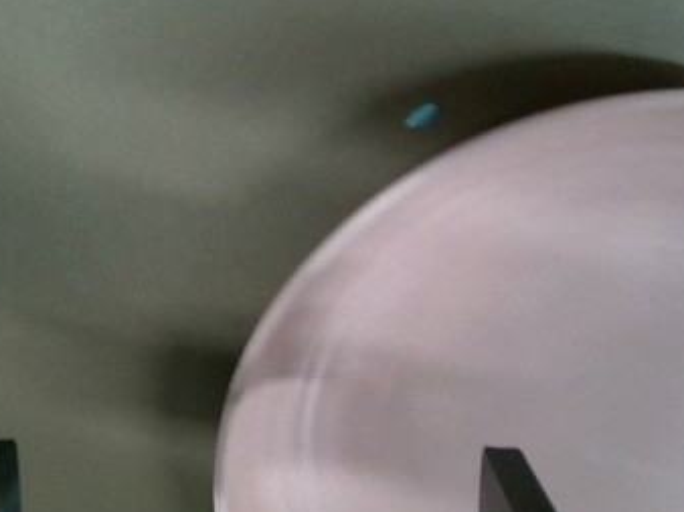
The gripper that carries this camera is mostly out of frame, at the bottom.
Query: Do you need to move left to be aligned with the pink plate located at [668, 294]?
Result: nope
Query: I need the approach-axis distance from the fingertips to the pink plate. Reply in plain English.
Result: About 2.6 centimetres.
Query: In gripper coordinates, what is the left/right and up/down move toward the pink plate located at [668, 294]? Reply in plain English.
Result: The gripper should go 9.8 centimetres right and 3.6 centimetres up.
